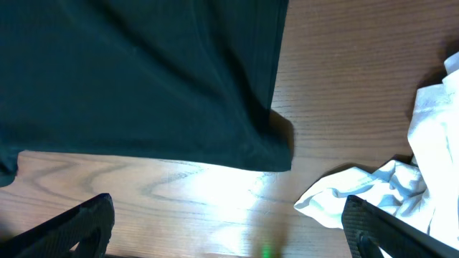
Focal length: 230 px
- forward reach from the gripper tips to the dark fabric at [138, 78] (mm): 172
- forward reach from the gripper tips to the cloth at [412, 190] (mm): 110
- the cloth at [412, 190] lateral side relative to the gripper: right
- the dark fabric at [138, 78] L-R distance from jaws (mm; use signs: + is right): -95
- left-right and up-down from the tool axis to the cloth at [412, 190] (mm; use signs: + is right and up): [181, -79]
